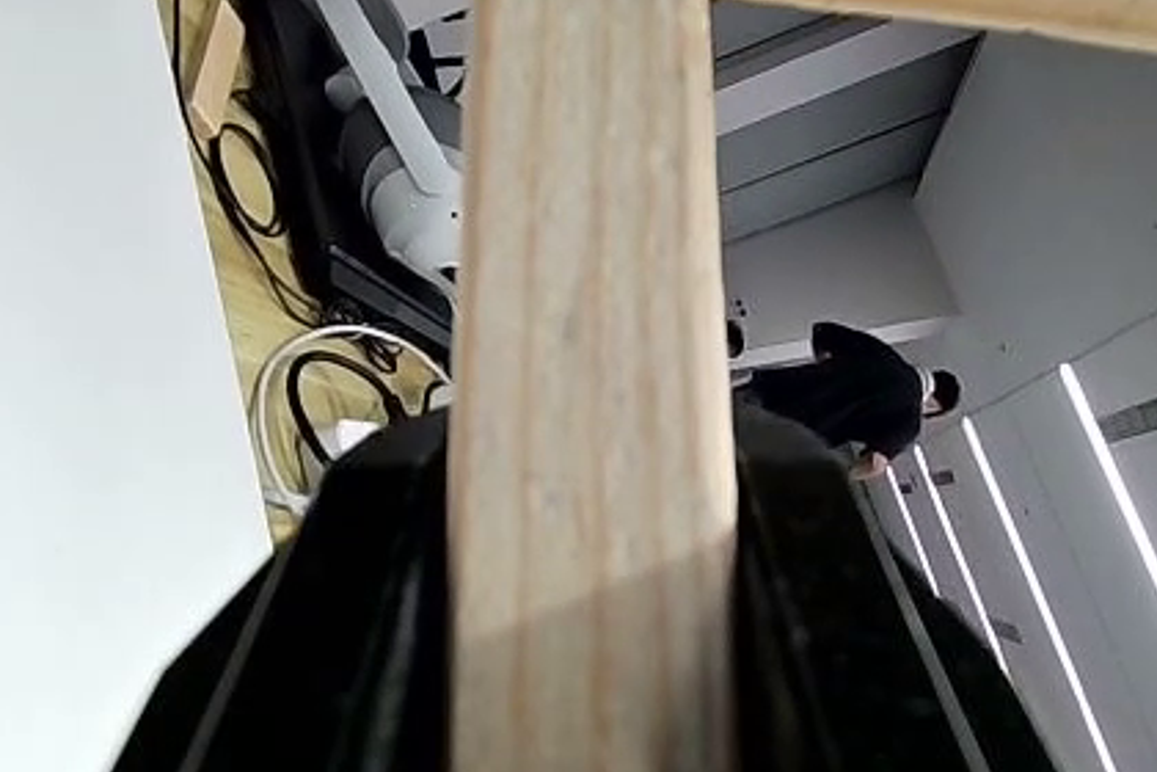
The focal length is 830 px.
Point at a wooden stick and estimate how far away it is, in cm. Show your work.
Pixel: (593, 497)
Edge pixels: (462, 315), (721, 318)
Size in the image = sqrt((721 - 462)**2 + (318 - 315)**2) = 259 px
Real size ~ 2.2 cm
Depth = focal length * real size / size in the image = 830 * 2.2 / 259 = 7.1 cm
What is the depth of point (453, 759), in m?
0.062
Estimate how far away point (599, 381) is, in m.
0.069
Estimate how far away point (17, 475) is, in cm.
27.6
